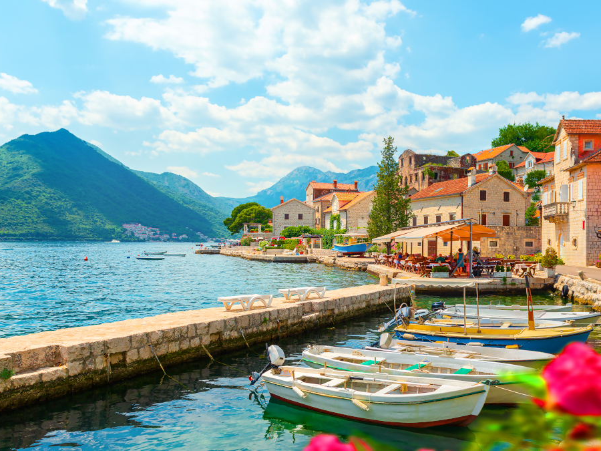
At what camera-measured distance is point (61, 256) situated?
69194mm

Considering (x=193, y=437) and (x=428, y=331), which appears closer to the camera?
(x=193, y=437)

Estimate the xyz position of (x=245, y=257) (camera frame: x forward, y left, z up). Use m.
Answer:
(66.50, 7.67, -4.55)

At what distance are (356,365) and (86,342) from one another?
5674mm

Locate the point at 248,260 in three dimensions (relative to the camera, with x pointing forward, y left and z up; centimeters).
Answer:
(6314, 693, -468)

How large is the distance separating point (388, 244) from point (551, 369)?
1898 inches

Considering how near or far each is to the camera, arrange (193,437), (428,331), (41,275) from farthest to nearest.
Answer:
(41,275), (428,331), (193,437)

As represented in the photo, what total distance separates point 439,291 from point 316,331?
1129 centimetres

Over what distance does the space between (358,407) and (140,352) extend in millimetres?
5483

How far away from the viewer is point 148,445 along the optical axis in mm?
7786

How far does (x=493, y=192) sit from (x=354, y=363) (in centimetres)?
3903

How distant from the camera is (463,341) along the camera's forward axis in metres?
11.6

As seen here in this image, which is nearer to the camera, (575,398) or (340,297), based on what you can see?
(575,398)

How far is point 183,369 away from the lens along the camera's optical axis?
458 inches

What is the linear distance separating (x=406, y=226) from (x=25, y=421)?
143 ft

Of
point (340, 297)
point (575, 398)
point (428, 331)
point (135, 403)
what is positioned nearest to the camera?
point (575, 398)

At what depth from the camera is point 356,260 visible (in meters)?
43.1

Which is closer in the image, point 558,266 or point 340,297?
point 340,297

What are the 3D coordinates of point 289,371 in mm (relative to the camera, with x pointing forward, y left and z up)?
(9692, 213, -3043)

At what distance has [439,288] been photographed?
24.8m

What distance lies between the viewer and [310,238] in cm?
6917

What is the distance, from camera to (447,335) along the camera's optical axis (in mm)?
11907

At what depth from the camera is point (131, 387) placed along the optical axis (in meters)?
10.4
